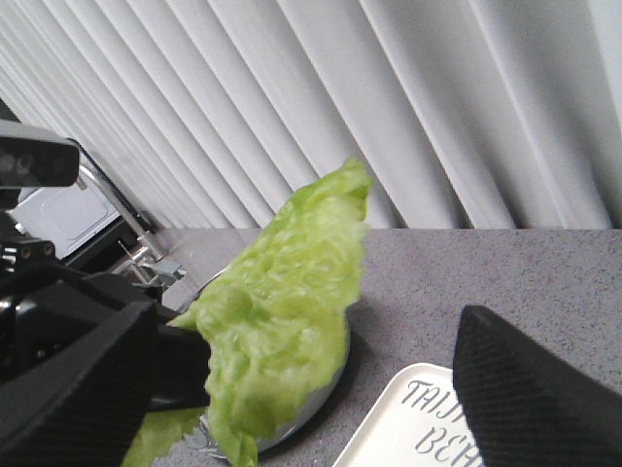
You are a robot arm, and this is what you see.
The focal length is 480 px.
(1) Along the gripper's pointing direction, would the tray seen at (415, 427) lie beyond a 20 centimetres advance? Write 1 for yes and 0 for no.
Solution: 1
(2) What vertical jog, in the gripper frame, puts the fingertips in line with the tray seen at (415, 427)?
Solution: The gripper should go 29.1 centimetres down.
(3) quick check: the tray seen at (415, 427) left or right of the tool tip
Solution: Right, no doubt.
